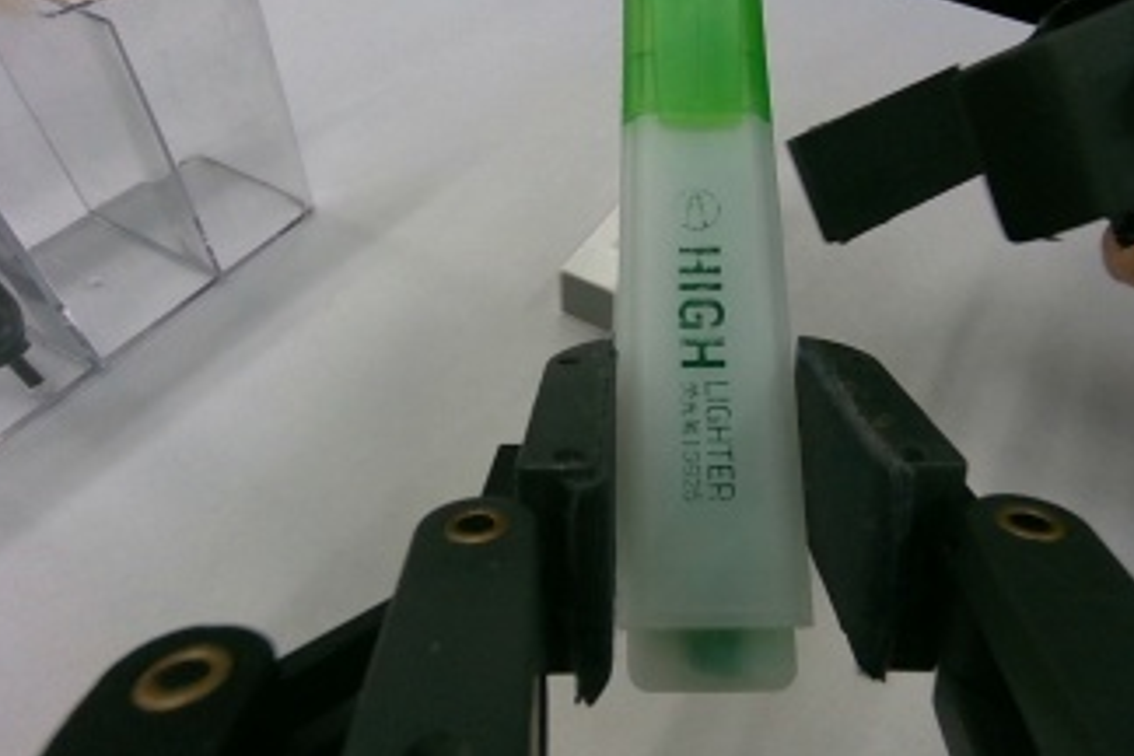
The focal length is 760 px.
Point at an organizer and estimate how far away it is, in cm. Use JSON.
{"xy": [106, 180], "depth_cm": 18.3}
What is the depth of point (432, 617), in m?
0.06
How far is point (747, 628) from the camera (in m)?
0.08
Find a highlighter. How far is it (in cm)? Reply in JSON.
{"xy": [712, 554], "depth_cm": 8.1}
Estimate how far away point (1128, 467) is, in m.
0.21
